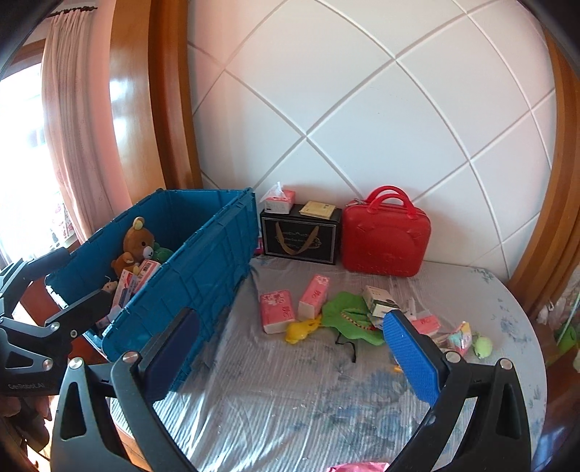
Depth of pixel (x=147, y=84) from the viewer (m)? approximately 0.534 m
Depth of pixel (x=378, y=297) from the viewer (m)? approximately 0.569 m
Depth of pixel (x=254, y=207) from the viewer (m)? approximately 0.660 m
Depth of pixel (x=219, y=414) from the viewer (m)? approximately 0.381 m
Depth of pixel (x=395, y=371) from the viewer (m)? approximately 0.453 m
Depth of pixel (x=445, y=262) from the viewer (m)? approximately 0.784 m
